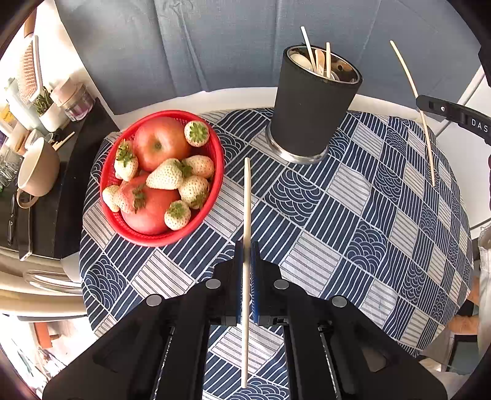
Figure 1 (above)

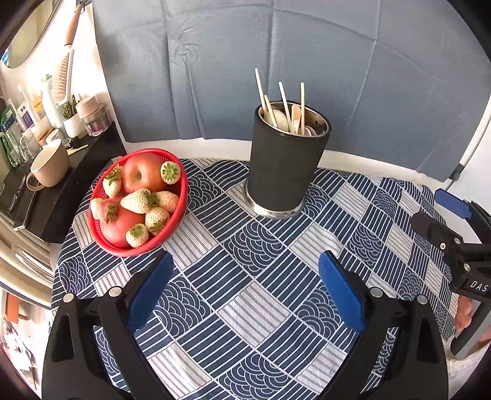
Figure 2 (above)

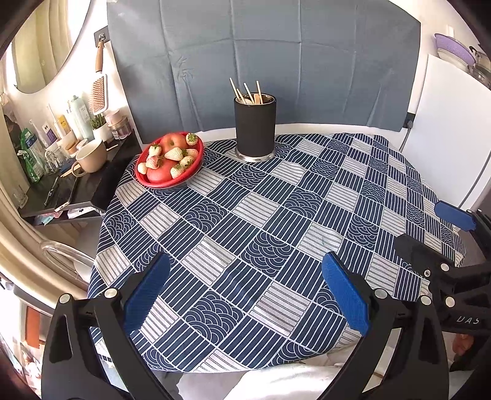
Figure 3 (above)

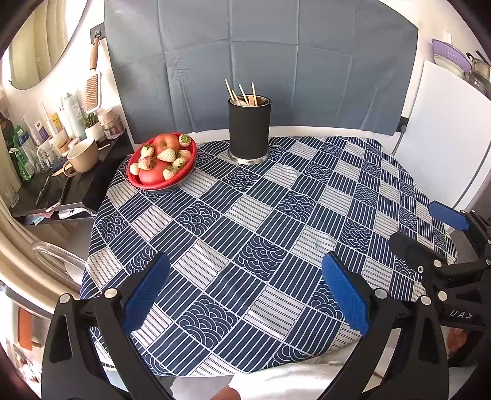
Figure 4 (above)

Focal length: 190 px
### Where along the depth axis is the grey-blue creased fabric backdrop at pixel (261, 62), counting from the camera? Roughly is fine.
18 in

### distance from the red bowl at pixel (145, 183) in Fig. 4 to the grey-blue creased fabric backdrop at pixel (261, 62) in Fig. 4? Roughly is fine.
19 in

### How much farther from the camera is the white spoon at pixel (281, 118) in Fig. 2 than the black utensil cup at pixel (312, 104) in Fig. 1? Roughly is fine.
3 in

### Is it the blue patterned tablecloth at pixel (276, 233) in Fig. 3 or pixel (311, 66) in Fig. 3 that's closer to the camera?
The blue patterned tablecloth at pixel (276, 233) in Fig. 3

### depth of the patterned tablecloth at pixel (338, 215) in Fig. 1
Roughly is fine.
11 in

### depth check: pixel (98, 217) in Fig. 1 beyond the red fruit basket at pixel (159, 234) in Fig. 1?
Yes

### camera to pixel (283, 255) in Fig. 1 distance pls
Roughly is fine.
10 in

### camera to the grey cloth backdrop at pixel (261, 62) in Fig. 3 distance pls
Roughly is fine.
18 in

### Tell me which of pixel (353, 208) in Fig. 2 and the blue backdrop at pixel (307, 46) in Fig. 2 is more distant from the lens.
Pixel (353, 208) in Fig. 2

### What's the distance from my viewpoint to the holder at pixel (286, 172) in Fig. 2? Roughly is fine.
10 in

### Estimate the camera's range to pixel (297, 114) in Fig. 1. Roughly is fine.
9 in

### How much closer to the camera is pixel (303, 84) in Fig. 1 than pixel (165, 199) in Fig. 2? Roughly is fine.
2 in

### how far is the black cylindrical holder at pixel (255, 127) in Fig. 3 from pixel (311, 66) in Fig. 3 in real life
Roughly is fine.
13 in

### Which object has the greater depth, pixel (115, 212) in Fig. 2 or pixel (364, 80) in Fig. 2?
Pixel (364, 80) in Fig. 2

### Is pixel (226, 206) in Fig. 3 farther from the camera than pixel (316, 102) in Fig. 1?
Yes

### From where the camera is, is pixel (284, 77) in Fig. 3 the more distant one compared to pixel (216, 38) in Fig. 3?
Yes

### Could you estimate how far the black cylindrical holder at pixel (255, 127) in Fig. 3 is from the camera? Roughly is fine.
17 in

